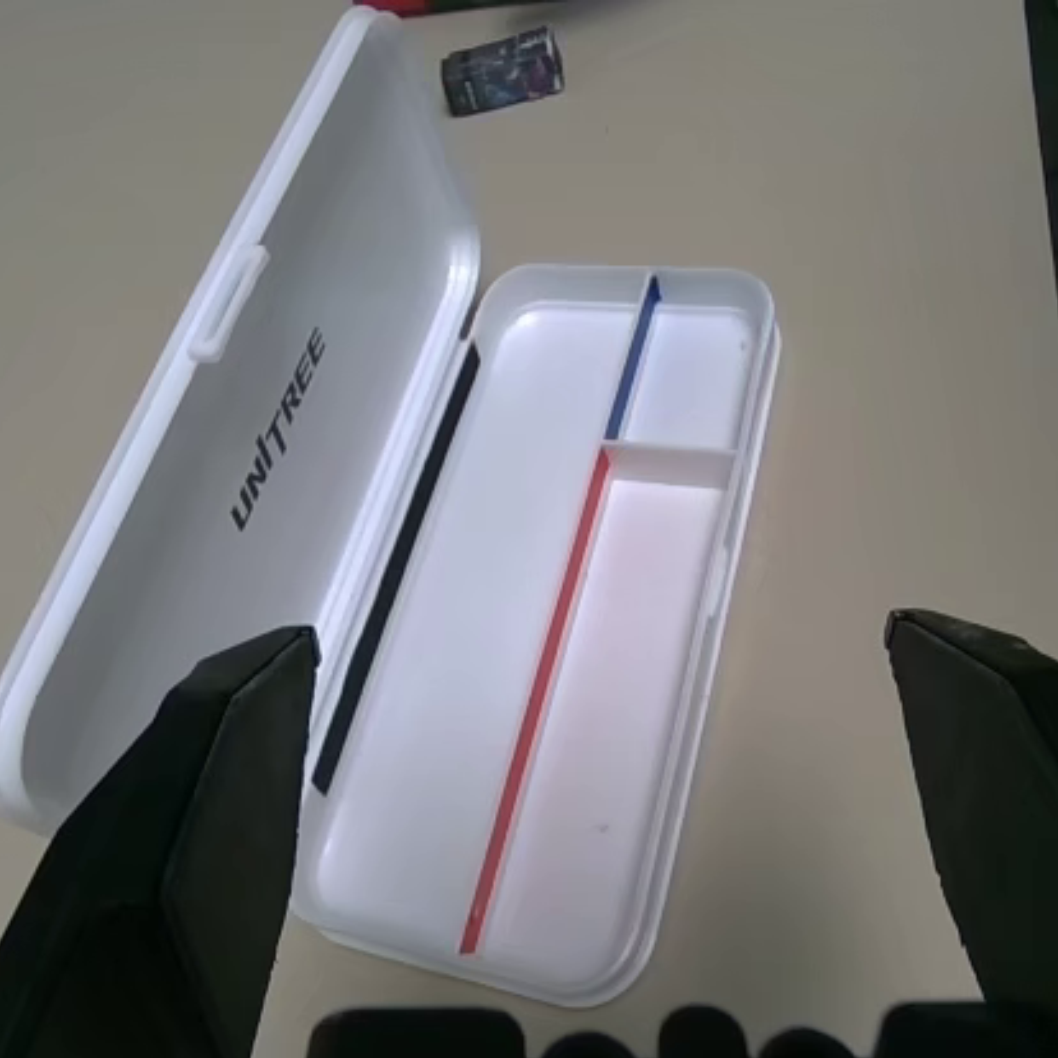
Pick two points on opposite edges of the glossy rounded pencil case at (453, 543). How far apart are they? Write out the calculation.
True size ≈ 14.0 cm
Edge pixels: (146, 390), (713, 673)
Size in pixels = √((713 − 146)² + (673 − 390)²) = 634 px
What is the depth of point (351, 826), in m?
0.24
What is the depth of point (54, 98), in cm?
41.5
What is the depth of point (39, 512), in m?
0.31
